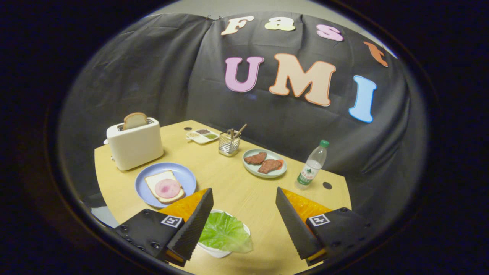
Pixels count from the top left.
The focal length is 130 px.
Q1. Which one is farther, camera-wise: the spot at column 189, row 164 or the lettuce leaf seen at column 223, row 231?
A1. the spot at column 189, row 164

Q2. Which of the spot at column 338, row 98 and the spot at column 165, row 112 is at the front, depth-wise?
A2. the spot at column 338, row 98

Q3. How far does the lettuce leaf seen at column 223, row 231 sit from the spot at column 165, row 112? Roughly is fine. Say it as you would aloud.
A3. forty-two inches

